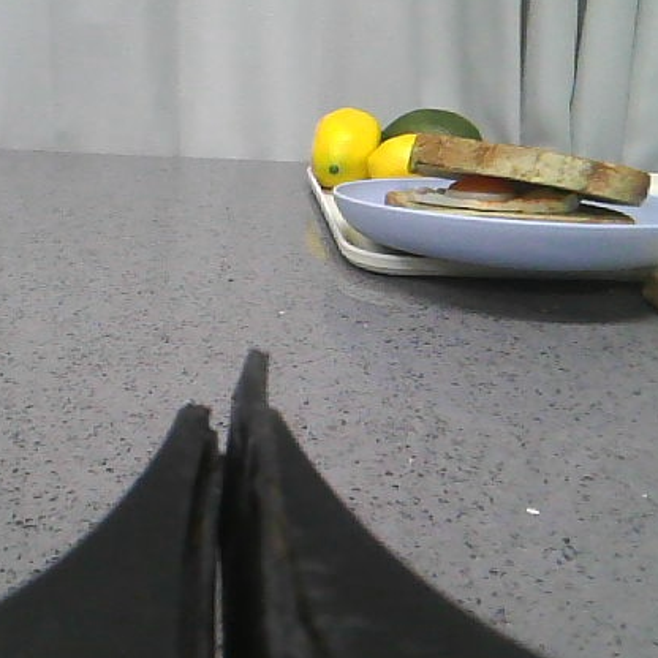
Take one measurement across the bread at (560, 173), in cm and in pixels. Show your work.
Actual span ≈ 13.6 cm
Edge pixels: (413, 151), (648, 186)
Apparent span = √((648 - 413)² + (186 - 151)²) = 238 px
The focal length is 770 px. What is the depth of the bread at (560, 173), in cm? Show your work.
Depth = focal length · actual span / apparent span = 770 · 13.6 / 238 = 44.0 cm
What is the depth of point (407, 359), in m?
0.368
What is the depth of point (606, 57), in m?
0.762
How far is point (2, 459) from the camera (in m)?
0.281
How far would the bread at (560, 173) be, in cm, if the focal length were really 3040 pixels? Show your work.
Depth = focal length · actual span / apparent span = 3040 · 13.6 / 238 = 173.7 cm
